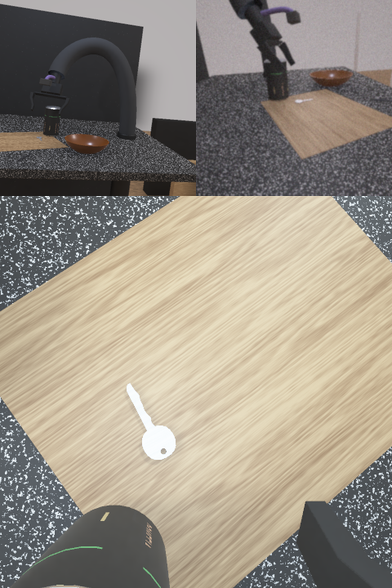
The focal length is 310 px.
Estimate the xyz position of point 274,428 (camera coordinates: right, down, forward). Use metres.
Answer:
(0.053, 0.025, 0.220)

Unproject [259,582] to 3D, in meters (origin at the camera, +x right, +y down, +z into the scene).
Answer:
(0.040, 0.121, 0.203)

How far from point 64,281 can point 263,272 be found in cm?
14.5

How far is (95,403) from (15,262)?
11.8 centimetres

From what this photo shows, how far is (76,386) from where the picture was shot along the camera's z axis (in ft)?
0.68

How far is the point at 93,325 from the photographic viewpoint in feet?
0.70

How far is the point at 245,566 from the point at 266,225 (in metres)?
0.24

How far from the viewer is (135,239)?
22.9cm

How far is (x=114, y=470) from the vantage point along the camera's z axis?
201 millimetres

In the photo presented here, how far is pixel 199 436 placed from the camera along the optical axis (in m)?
0.21

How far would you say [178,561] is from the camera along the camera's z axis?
198mm

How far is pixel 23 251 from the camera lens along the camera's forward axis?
217mm

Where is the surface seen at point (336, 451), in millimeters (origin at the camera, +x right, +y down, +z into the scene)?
(95, 41, 223)

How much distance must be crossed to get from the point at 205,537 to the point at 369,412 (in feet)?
0.47

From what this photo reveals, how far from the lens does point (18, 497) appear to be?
0.627 feet

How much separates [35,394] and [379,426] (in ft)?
0.78

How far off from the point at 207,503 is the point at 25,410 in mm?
134

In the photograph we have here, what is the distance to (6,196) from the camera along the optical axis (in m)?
0.22
